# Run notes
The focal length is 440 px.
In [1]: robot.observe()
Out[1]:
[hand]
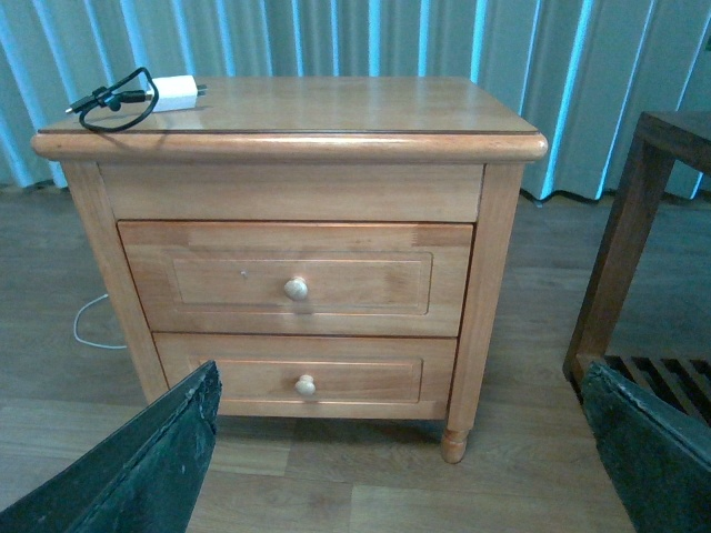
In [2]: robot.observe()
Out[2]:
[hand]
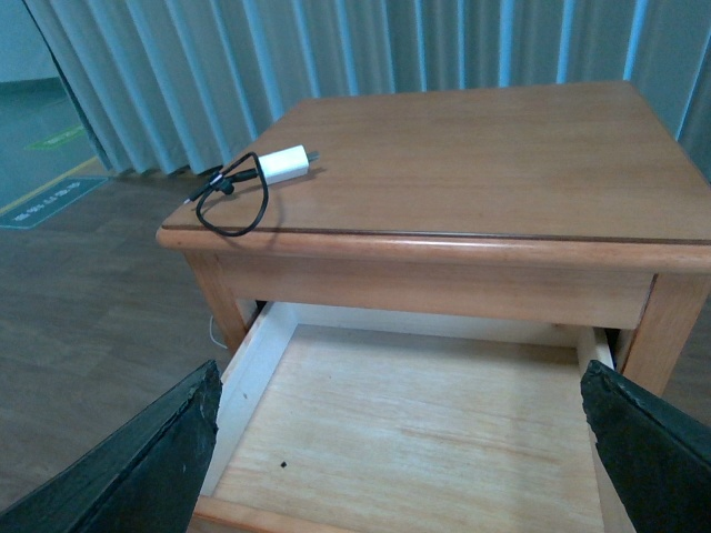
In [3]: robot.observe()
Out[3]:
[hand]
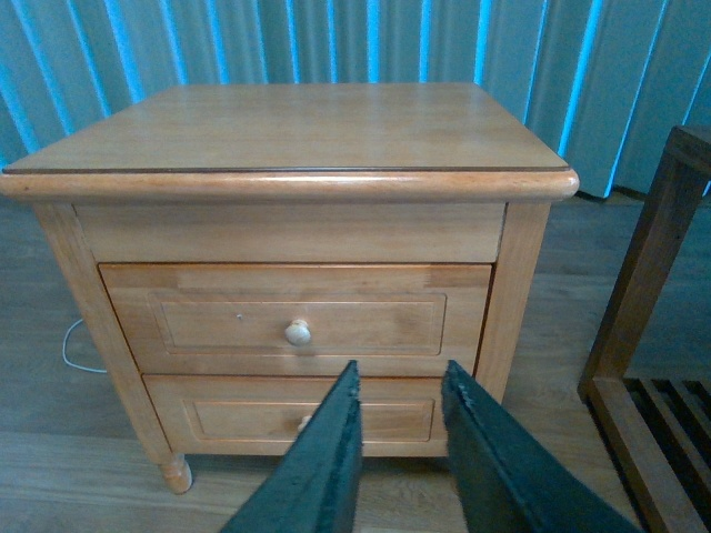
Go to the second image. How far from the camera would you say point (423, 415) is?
Point (423, 415) sits about 17.7 inches away.
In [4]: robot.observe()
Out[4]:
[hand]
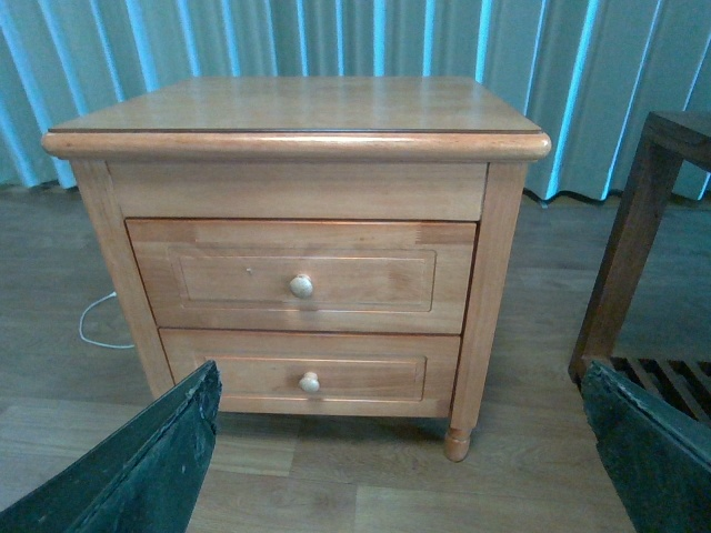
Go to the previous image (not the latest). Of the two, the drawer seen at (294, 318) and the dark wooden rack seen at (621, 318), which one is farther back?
The dark wooden rack is farther.
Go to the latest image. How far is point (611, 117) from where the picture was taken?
55.8 inches, roughly.
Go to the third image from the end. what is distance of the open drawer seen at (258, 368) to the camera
Around 19.0 inches.
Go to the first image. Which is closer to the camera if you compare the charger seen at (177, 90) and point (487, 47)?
That would be the charger seen at (177, 90).
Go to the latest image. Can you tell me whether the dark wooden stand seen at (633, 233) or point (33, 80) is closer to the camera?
Closer: the dark wooden stand seen at (633, 233)
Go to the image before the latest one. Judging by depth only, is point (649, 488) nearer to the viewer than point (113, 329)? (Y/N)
N
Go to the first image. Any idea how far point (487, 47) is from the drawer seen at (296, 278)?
approx 48.5 inches
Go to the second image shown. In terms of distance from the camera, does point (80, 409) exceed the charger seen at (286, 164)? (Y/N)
Y
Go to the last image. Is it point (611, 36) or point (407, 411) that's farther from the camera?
Farther: point (611, 36)
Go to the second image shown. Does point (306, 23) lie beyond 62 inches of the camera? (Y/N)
N
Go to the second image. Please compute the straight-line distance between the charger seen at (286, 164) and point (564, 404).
Looks like 14.4 inches.
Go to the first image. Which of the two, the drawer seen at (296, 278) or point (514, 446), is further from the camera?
Point (514, 446) sits farther back.
